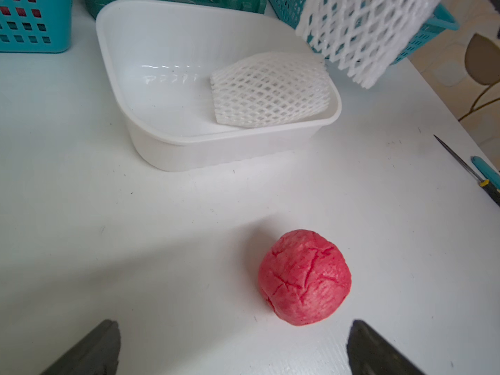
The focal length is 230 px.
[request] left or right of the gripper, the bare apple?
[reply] Right.
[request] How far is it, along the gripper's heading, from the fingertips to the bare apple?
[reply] Around 6.8 centimetres.
